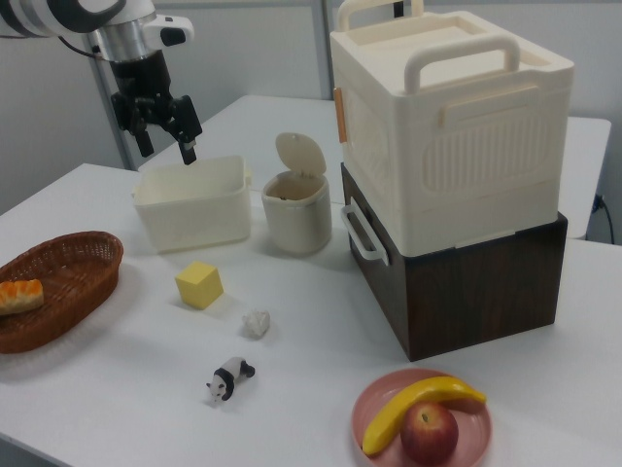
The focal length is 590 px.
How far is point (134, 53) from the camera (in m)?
0.787
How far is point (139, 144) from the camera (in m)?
0.923
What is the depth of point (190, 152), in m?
0.878
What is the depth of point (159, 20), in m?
0.792
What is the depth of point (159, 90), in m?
0.832
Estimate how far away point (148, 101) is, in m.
0.853
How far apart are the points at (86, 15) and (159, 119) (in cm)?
19.3
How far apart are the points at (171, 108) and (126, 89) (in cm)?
6.8
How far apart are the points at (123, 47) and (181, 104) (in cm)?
10.4
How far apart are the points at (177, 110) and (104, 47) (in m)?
0.123
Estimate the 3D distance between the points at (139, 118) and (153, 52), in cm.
10.7
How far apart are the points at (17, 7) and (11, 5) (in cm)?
0.9
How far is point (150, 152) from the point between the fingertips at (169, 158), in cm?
4.4
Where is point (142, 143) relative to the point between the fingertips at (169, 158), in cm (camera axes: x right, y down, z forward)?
-4.4, -2.4, 0.5
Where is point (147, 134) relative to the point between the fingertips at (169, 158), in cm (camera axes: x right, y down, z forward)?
-3.8, -3.8, 1.0
